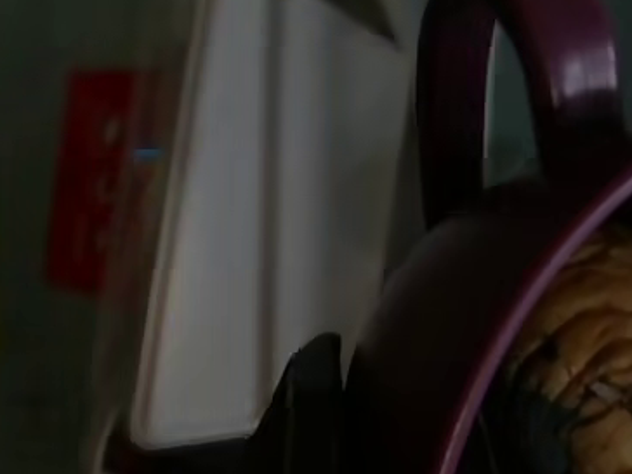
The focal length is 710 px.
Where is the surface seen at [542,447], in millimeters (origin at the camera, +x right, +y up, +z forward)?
(28, -26, 89)

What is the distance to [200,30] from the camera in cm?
27.5

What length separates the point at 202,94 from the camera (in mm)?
278

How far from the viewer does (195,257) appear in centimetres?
28.1

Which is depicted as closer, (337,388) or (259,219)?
(337,388)

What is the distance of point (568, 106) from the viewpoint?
0.084 meters

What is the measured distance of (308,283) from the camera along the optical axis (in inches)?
13.06

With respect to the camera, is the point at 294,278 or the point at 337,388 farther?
the point at 294,278

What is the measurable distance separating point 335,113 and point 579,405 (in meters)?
0.264

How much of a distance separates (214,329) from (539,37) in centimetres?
22.9

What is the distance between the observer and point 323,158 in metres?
0.334

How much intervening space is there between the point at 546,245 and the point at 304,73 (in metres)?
0.262

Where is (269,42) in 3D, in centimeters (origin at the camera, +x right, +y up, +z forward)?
(-2.0, 8.4, 30.4)

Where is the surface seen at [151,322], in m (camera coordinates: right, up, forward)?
(-0.063, -0.032, 0.267)

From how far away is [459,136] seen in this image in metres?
0.108

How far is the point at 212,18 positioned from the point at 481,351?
0.238 m

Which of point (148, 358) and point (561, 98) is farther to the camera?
point (148, 358)

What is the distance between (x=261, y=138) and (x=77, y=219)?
0.101 meters

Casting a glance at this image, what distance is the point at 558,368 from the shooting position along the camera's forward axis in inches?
3.61

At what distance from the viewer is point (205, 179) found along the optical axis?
28.2cm

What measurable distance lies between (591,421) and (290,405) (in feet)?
0.125
